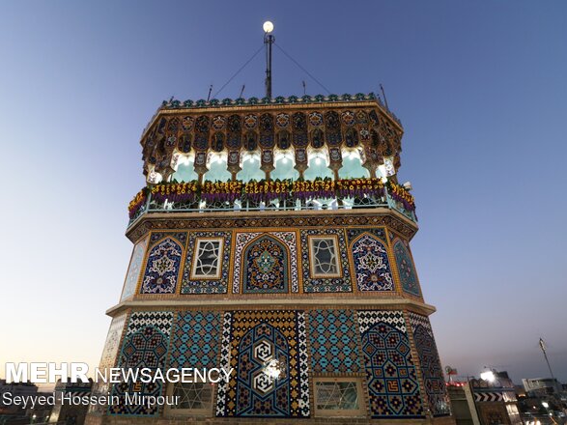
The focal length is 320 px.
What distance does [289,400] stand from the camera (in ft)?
27.0

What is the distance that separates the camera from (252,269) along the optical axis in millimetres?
10168

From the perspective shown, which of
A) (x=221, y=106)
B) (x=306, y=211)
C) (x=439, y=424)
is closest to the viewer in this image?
(x=439, y=424)

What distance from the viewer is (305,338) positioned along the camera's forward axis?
29.4 feet

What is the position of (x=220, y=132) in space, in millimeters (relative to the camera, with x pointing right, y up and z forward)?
(-2522, 3207, 12698)

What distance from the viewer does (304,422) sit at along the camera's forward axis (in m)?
7.97

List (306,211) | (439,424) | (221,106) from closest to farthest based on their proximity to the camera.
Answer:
1. (439,424)
2. (306,211)
3. (221,106)

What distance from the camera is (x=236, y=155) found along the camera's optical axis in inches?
486

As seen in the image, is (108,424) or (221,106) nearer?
(108,424)

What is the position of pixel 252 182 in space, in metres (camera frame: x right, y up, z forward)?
(-1.13, 1.12, 11.58)

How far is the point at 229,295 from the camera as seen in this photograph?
972 cm

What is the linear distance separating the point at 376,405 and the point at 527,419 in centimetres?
1223

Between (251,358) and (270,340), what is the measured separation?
2.33 feet

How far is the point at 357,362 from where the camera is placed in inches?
340

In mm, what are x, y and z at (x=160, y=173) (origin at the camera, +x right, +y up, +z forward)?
(-4835, 1547, 12446)

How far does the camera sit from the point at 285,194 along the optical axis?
1130 centimetres

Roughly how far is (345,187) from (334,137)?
93.0 inches

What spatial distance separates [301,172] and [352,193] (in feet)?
6.72

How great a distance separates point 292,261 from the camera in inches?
403

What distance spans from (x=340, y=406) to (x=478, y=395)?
5.11 m

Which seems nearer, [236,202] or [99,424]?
[99,424]

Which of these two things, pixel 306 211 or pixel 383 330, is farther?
pixel 306 211

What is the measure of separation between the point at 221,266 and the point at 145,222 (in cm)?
336
